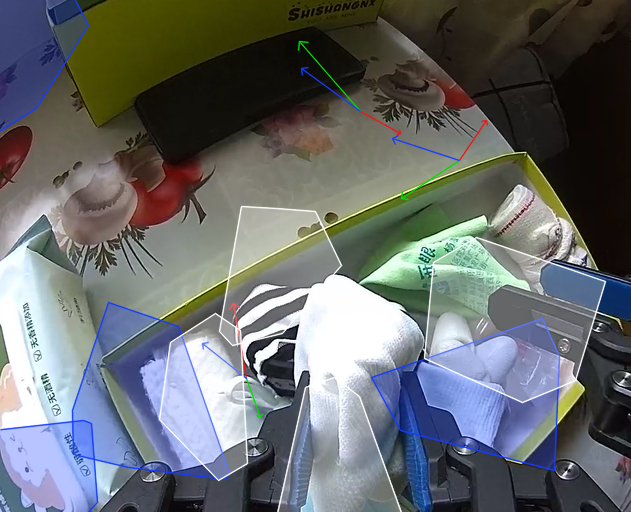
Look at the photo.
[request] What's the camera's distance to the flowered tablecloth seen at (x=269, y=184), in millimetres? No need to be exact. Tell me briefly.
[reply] About 202 mm.
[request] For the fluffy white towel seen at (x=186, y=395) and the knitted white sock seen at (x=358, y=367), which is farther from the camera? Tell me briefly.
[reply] The fluffy white towel is the more distant one.
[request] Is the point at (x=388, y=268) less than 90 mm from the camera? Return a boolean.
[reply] false
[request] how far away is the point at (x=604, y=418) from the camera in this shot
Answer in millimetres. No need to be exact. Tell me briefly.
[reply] Somewhere near 55 mm.
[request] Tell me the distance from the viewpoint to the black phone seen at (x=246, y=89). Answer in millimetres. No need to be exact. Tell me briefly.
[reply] 216 mm from the camera.
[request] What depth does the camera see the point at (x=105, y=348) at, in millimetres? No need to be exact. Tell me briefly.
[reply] It's 156 mm away.
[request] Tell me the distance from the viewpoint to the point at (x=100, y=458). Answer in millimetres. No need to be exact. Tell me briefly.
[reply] Its depth is about 92 mm.
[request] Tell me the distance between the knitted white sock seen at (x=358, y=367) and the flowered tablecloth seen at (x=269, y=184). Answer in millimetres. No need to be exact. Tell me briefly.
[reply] About 144 mm, straight-line.
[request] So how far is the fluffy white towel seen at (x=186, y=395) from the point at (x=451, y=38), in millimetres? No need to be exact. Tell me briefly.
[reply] Best guess: 437 mm.
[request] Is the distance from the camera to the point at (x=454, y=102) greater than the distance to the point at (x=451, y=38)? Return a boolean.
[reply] false
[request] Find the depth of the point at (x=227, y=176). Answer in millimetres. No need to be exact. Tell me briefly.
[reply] 200 mm, roughly.
